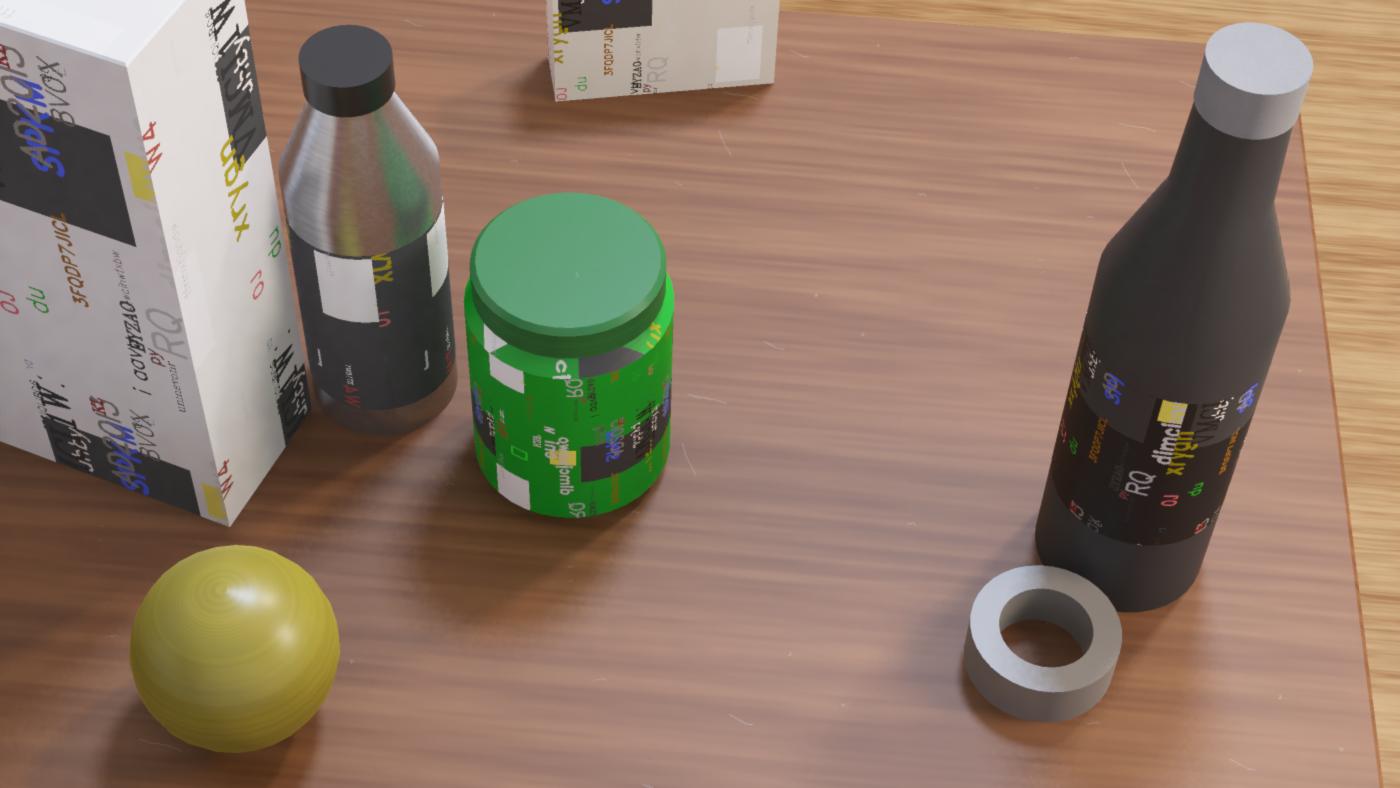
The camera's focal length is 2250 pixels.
[request] If I'm looking through this camera, how far away is pixel column 395, row 2? Reply in plain English.
[reply] Roughly 98.4cm from the viewpoint.
[request] Where along the depth axis is the jar at column 570, row 353, counting from the camera? Reply in plain English.
[reply] It's about 73.6cm away.
[request] Let me know the depth of pixel column 1323, row 45. Reply in plain English.
[reply] It's roughly 222.7cm from the lens.
[request] what depth is the bottle at column 367, row 240 at
Reply in plain English.
[reply] Roughly 75.0cm from the viewpoint.
[request] how far is pixel column 1053, row 346 from the jar at column 570, row 353 in real life
Reply in plain English.
[reply] Around 22.1cm.
[request] Nearer to camera: pixel column 472, row 393, or pixel column 1022, row 94? Reply in plain English.
[reply] Looks like pixel column 472, row 393.
[request] Estimate the distance that separates the bottle at column 367, row 240 and pixel column 98, row 419. Reply in plain English.
[reply] About 11.9cm.
[request] Is pixel column 1053, row 346 at a shallower depth than pixel column 1398, row 763?
[reply] yes
